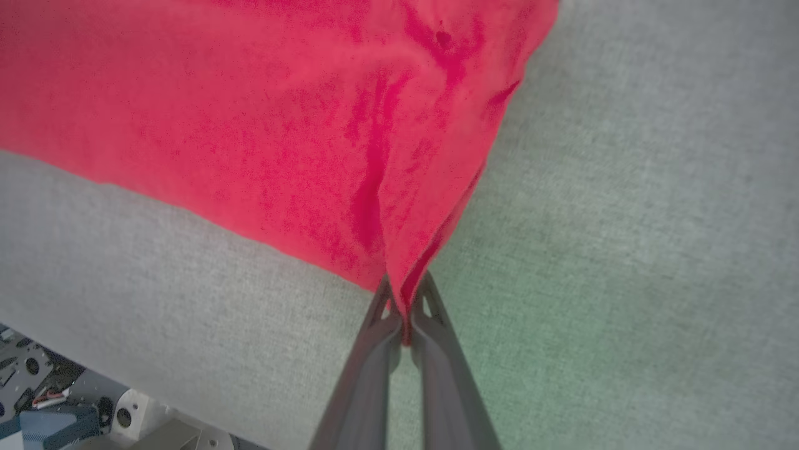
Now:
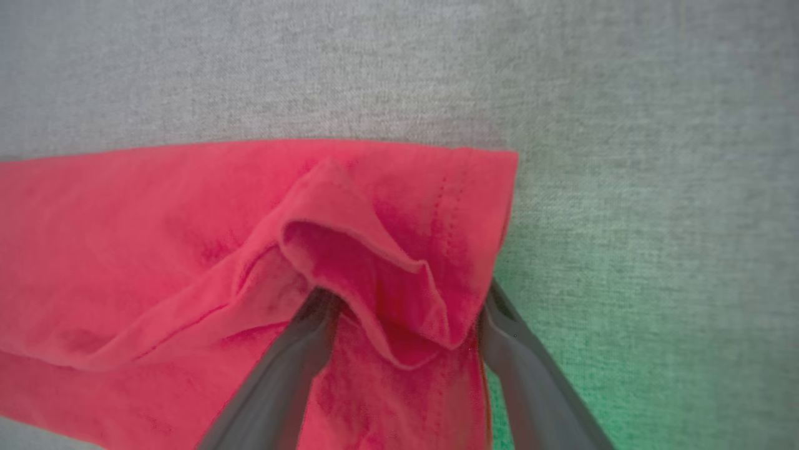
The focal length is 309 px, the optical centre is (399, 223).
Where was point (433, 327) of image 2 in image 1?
[489, 71]
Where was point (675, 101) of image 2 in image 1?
out of view
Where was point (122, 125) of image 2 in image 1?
out of view
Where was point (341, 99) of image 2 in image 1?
out of view
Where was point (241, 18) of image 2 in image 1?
out of view
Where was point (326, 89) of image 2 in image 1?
out of view
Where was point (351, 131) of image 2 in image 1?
out of view
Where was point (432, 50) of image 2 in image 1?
out of view
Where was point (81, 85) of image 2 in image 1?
out of view
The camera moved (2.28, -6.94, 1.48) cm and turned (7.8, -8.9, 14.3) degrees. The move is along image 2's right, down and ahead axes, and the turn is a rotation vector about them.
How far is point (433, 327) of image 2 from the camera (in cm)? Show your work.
In image 1: (489, 71)
Lens distortion: small
With the camera's turn undone = (489, 71) rotated by (-7.8, 8.9, -14.3) degrees = (500, 91)
Parallax in y = 91 − 327 = -236 px
Pixels from centre = 91 − 223 = -132 px
Depth = (focal length × move down − pixels from centre × move ahead) ÷ parallax = (309 × (-6.94) − (-132) × 1.48) ÷ (-236) = (-2144.46 − (-195.36)) ÷ (-236) = -1949.1 ÷ (-236) = 8.3 cm
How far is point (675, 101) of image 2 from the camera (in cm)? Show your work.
In image 1: out of view, so can't triangulate
Depth ≈ 7.9 cm
